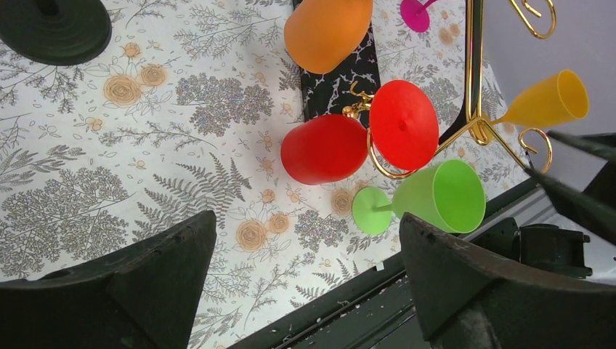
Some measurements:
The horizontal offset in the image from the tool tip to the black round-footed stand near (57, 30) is 28.0 centimetres to the left.
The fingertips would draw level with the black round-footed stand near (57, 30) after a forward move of 26.5 centimetres.
